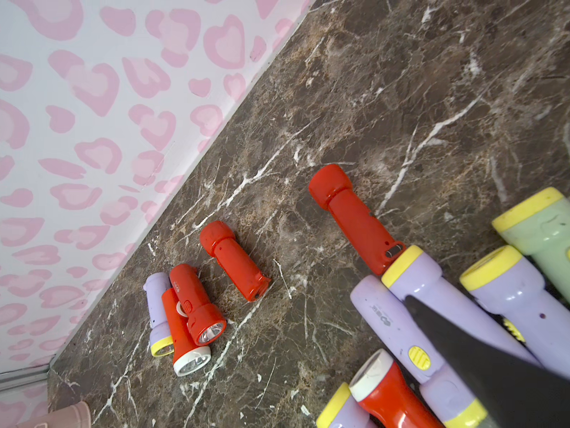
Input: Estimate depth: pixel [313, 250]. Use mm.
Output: 254
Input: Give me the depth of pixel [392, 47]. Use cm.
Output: 25.3
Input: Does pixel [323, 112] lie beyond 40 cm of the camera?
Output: No
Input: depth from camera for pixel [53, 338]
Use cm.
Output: 57.8
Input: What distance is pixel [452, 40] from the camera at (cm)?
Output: 22.0
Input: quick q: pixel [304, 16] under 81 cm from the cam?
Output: Yes
